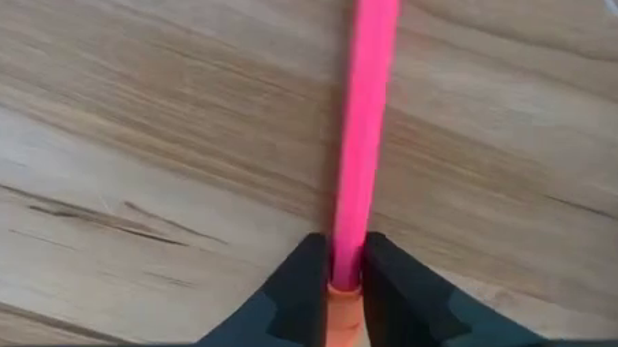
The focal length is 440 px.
Input: At what distance from the camera does the wooden table at (95, 134) appear in inches?
Output: 3.8
Input: Could you check if the spot at pixel (453, 112) is closer to the camera than 2 inches?
Output: No
Input: Report the depth value at the spot at pixel (77, 28). Report lengths in inches.
Output: 3.5
Input: Please tell me the depth of the spot at pixel (75, 305) as seen from the camera. Report lengths in inches.
Output: 4.6
Input: So how far away from us is the spot at pixel (447, 202) in this picture in inches?
Output: 4.0
Input: How much distance separates the camera from the spot at pixel (386, 165) in inches?
Output: 3.9
